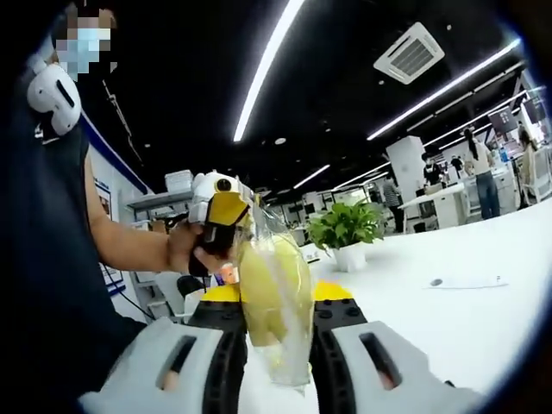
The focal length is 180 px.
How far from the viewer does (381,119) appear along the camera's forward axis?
3274 millimetres

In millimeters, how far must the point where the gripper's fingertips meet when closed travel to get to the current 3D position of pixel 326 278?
736

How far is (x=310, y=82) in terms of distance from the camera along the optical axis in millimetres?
2105

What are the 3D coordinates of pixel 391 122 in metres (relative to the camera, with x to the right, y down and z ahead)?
(2.590, -1.838, 3.248)

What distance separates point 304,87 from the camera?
2.20 metres

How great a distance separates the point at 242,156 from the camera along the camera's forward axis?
3.93m

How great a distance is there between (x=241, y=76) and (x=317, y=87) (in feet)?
3.72

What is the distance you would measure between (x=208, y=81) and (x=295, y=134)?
2134 millimetres

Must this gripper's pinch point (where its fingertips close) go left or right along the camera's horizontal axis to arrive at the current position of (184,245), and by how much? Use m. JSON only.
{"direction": "left", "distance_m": 0.145}

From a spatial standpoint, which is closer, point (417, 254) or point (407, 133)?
point (417, 254)

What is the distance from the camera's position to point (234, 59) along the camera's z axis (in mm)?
1506

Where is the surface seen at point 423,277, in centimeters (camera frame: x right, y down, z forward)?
(46.7, 23.6, 40.2)

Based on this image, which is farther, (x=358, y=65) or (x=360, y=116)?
(x=360, y=116)

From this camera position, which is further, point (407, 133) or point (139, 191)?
point (407, 133)

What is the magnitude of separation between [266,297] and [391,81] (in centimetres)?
343.4

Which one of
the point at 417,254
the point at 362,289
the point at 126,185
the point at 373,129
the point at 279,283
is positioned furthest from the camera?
the point at 373,129

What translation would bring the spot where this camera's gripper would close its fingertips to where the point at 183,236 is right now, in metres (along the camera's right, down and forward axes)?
(-0.144, -0.008, 0.102)

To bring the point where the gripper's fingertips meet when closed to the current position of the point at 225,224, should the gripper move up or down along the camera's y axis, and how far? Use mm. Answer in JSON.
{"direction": "up", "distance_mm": 37}

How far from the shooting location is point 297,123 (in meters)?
3.11

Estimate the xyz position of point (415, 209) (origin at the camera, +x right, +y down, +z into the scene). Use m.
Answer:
(3.532, 0.145, 3.675)

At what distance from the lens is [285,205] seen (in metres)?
6.00

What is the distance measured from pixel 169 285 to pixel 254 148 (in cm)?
312.1

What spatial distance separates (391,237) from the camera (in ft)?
3.39

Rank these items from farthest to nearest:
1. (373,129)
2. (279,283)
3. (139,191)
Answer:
1. (373,129)
2. (139,191)
3. (279,283)

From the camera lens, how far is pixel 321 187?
5.86 metres

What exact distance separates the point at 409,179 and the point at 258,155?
4415 millimetres

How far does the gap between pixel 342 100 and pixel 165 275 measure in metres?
3.40
